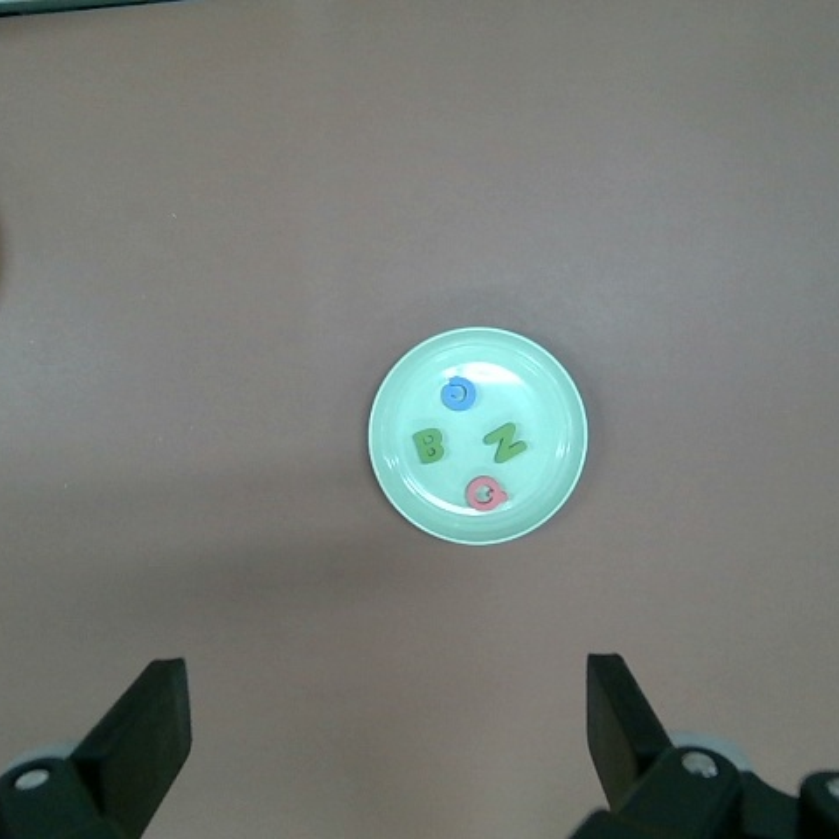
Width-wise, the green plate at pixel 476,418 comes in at 19.7 centimetres.
